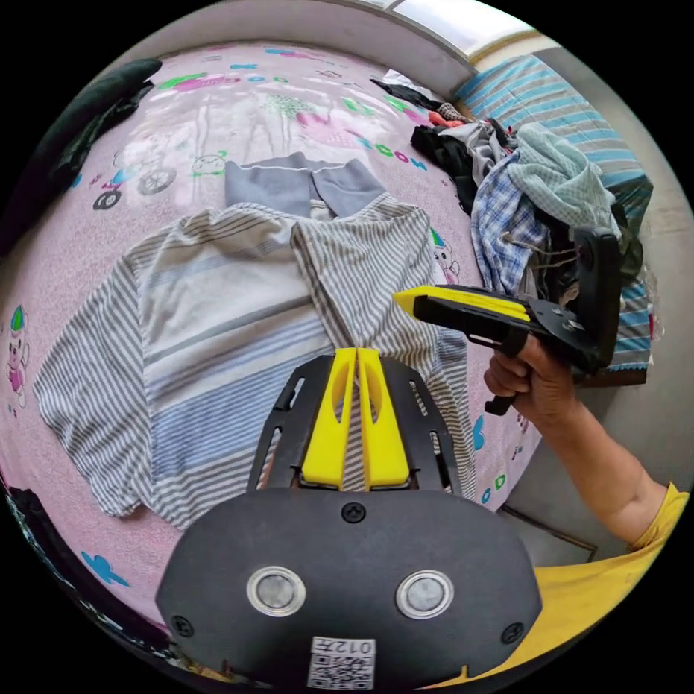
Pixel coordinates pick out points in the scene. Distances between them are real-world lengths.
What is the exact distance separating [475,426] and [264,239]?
1.678 feet

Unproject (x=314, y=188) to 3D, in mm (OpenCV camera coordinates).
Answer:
(-48, -232, 255)

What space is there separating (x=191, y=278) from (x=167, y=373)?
0.349 feet

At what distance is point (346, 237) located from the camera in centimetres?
25.0

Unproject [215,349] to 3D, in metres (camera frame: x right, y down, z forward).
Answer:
(-0.134, 0.002, 0.187)

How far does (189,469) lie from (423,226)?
0.497 m

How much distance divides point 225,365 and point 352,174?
364 mm

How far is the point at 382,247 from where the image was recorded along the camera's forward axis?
0.290 meters

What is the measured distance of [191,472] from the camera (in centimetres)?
16.3

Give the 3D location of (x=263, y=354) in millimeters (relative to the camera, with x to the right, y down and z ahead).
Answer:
(-89, 7, 212)

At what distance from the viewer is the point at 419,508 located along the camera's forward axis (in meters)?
0.046

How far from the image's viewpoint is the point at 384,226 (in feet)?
0.966

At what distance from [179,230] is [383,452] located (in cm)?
28.1

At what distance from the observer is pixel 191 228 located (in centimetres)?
17.8

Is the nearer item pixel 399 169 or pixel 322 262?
pixel 322 262

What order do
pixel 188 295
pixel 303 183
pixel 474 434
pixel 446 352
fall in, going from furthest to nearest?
pixel 474 434
pixel 446 352
pixel 303 183
pixel 188 295

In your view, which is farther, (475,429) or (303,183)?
(475,429)

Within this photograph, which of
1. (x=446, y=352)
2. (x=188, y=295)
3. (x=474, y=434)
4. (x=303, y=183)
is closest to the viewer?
(x=188, y=295)

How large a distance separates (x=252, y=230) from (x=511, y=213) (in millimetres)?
607

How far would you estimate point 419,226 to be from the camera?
329 mm

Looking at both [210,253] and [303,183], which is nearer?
[210,253]

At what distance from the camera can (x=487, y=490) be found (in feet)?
1.343

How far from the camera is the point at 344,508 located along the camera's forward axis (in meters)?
0.047
